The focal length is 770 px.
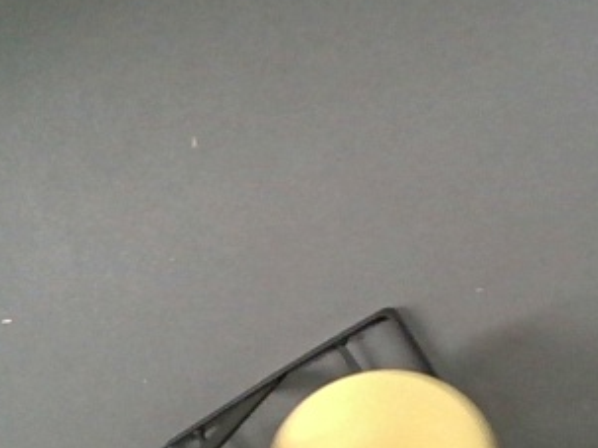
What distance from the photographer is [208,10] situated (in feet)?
1.099

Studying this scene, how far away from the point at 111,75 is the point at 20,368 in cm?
14.5

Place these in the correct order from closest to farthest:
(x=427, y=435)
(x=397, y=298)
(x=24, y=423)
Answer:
(x=427, y=435) → (x=397, y=298) → (x=24, y=423)

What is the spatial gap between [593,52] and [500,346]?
12.3 centimetres

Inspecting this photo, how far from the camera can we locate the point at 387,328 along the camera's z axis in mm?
326

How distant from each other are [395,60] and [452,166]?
0.048 meters

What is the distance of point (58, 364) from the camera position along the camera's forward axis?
36.9 cm

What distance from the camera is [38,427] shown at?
0.375 meters

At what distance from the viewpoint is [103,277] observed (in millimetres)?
359

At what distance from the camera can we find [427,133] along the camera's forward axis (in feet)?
1.035

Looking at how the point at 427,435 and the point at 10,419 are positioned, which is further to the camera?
the point at 10,419

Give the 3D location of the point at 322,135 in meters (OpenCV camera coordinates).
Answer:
(0.010, -0.036, 0.327)

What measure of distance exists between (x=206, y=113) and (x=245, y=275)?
0.071 metres

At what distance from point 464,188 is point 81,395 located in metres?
0.204

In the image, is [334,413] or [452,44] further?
[452,44]

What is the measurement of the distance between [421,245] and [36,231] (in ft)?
0.582

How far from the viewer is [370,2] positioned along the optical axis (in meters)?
0.317

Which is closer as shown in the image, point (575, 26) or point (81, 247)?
point (575, 26)

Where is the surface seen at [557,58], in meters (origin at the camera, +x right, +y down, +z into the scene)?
(0.101, -0.064, 0.300)

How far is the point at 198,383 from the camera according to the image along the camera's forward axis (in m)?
0.351

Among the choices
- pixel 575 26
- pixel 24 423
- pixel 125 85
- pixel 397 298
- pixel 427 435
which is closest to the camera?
pixel 427 435

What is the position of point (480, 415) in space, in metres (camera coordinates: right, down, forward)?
(0.079, 0.083, 0.319)

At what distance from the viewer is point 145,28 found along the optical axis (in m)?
0.343
